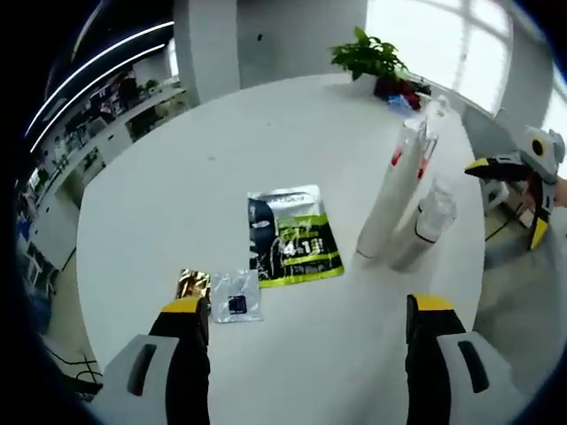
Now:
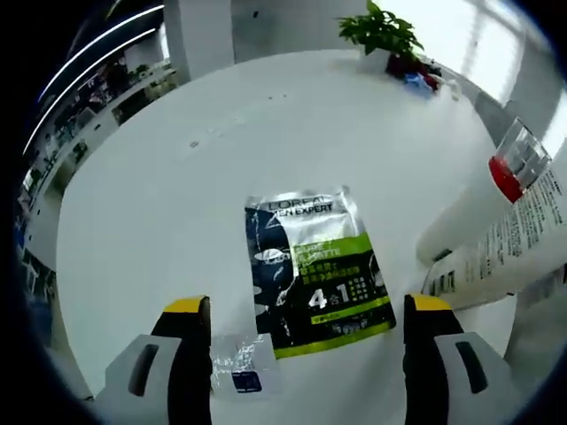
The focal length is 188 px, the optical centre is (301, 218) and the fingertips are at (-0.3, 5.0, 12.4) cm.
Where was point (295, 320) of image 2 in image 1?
[274, 263]
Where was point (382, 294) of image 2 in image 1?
[333, 250]
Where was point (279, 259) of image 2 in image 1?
[267, 227]
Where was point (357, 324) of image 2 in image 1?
[315, 268]
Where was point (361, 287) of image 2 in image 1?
[319, 244]
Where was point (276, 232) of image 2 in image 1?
[266, 211]
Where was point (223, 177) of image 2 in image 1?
[233, 180]
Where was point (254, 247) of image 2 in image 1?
[252, 220]
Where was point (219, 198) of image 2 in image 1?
[230, 193]
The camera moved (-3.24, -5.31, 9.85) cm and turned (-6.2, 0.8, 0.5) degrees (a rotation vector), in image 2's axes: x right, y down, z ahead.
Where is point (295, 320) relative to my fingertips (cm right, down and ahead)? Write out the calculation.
Same point in image 1: (274, 263)
Lens distortion: too large to triangulate
Depth ≈ 13.8 cm
Right of the camera ≈ -0.5 cm
Down from the camera ≈ 8.4 cm
Offset = (right, down, depth) − fingertips = (-0.5, 8.4, 13.8) − (-0.3, 5.0, 12.4) = (-0.2, 3.4, 1.4) cm
Between the fingers? no
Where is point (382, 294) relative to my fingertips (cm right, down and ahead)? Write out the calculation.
Same point in image 1: (333, 250)
Lens distortion: too large to triangulate
Depth ≈ 14.9 cm
Right of the camera ≈ 7.3 cm
Down from the camera ≈ 6.9 cm
Offset = (right, down, depth) − fingertips = (7.3, 6.9, 14.9) − (-0.3, 5.0, 12.4) = (7.6, 1.9, 2.5) cm
Between the fingers? no
